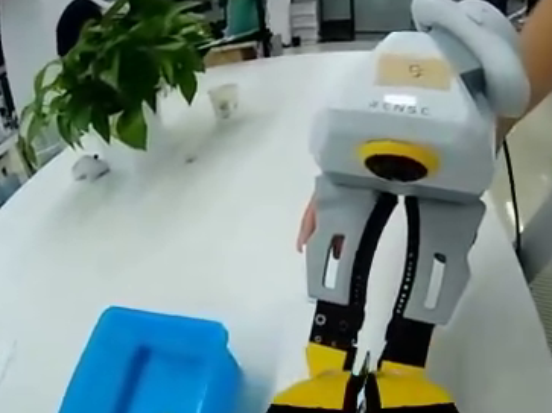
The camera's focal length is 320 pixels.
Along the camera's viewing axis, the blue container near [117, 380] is 22.3 centimetres out.
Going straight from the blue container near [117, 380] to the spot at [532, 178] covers 224.3 centimetres.
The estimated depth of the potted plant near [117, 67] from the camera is 38.9 centimetres.
